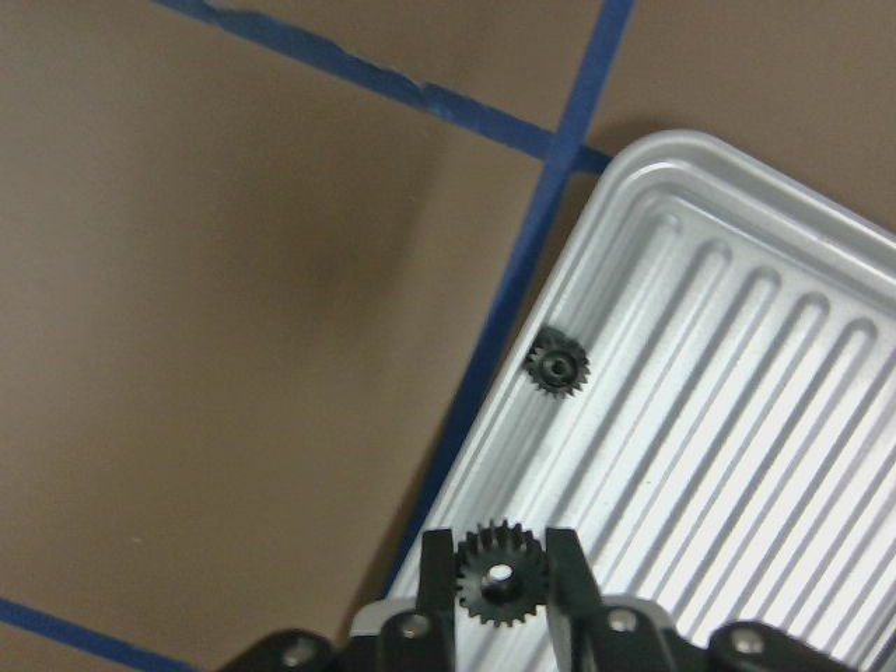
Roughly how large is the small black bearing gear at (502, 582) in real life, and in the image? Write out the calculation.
Physical span ≈ 2.0 cm
Endpoints: (502, 524), (502, 623)
Span in the image = 623 - 524 = 99 px
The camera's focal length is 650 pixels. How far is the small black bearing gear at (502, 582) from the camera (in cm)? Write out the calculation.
Distance = focal length · physical span / span in the image = 650 · 2.0 / 99 = 13.1 cm
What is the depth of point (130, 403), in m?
0.242
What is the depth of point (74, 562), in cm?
25.4
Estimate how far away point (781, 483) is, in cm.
24.2
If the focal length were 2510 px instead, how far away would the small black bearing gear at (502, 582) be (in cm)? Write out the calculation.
Distance = focal length · physical span / span in the image = 2510 · 2.0 / 99 = 50.7 cm
